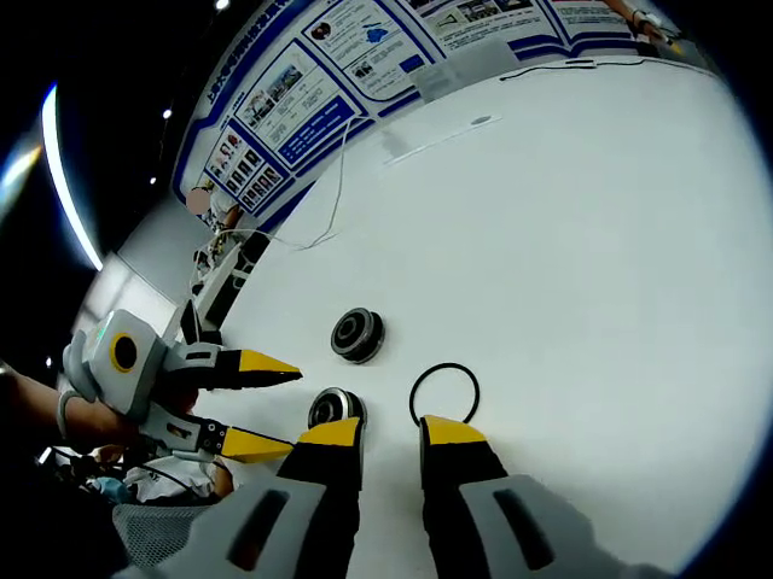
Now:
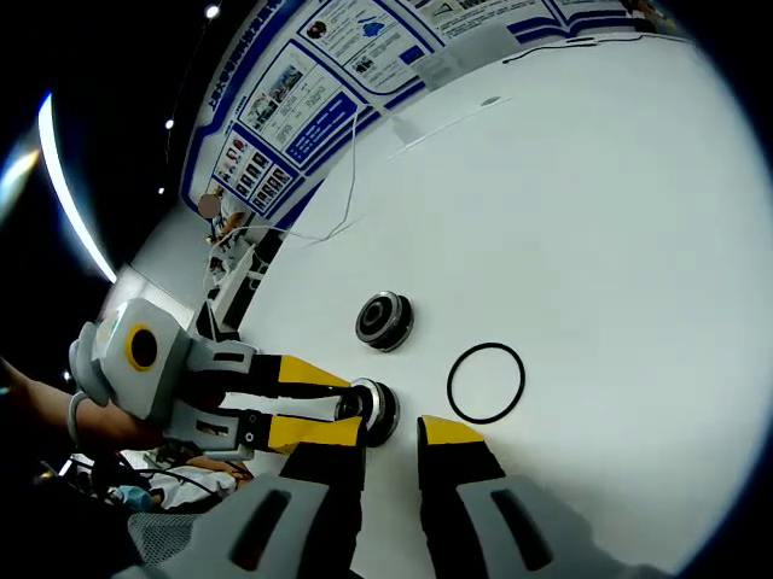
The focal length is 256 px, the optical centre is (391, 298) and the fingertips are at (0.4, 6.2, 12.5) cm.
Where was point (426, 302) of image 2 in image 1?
[397, 319]
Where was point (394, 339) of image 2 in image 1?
[365, 353]
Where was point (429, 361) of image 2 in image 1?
[396, 374]
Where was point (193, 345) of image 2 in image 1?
[168, 351]
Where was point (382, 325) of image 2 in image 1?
[355, 339]
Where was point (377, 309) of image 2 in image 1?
[351, 324]
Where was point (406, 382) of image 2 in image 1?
[374, 393]
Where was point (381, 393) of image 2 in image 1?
[350, 402]
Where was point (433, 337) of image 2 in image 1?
[400, 352]
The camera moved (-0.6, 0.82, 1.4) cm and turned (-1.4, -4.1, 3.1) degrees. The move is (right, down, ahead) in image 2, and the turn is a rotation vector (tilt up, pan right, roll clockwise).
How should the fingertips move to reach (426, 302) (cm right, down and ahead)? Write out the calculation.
In image 1: (397, 319)
Lens distortion: small
With the camera's turn undone = (397, 319) rotated by (1.4, 4.1, -3.1) degrees = (416, 312)
Shift in x = 416 − 426 = -10 px
Pixels from centre = 416 − 391 = 25 px
Depth = (focal length × move right − pixels from centre × move ahead) / shift = (256 × (-0.6) − 25 × 1.4) / (-10) = (-153.6 − 35) / (-10) = -188.6 / (-10) = 18.9 cm
Right of the camera = (x − centre x) × depth / focal length = (426 − 391) × 18.9 / 256 = 2.6 cm
Down from the camera = (y − centre y) × depth / focal length = (302 − 298) × 18.9 / 256 = 0.3 cm
Offset = (right, down, depth) − fingertips = (2.6, 0.3, 18.9) − (0.4, 6.2, 12.5) = (2.2, -5.9, 6.4) cm
Would closing now pinch that exact spot? no
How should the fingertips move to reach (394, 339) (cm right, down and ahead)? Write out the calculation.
In image 1: (365, 353)
Lens distortion: small
With the camera's turn undone = (365, 353) rotated by (1.4, 4.1, -3.1) degrees = (386, 347)
Shift in x = 386 − 394 = -8 px, too small to triangulate
Depth by eye ≈ 17.4 cm
Right of the camera = (x − centre x) × depth / focal length = (394 − 391) × 17.4 / 256 = 0.2 cm
Down from the camera = (y − centre y) × depth / focal length = (339 − 298) × 17.4 / 256 = 2.8 cm
Offset = (right, down, depth) − fingertips = (0.2, 2.8, 17.4) − (0.4, 6.2, 12.5) = (-0.2, -3.4, 4.9) cm
Would closing now pinch that exact spot? no
